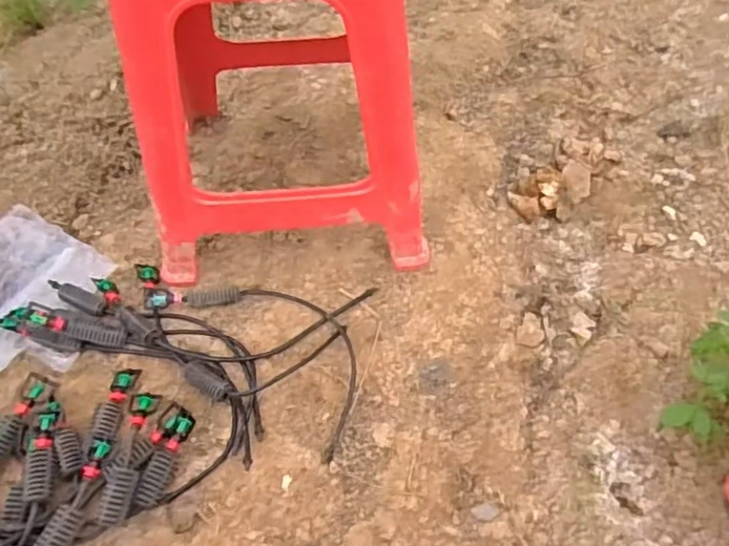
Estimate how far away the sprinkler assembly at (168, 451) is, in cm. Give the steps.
Opposite edges: (186, 409), (142, 509)
Physical span ≈ 12.2 cm
Span in pixels = √((186 − 142)² + (509 − 409)²) = 109 px
Focal length ≈ 620 px
Distance = focal length × physical span ÷ span in pixels = 620 × 12.2 ÷ 109 = 69.4 cm
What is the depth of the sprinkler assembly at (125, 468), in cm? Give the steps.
Opposite edges: (152, 394), (105, 526)
Physical span ≈ 15.5 cm
Span in pixels = √((152 − 105)² + (526 − 394)²) = 140 px
Distance = focal length × physical span ÷ span in pixels = 620 × 15.5 ÷ 140 = 68.6 cm
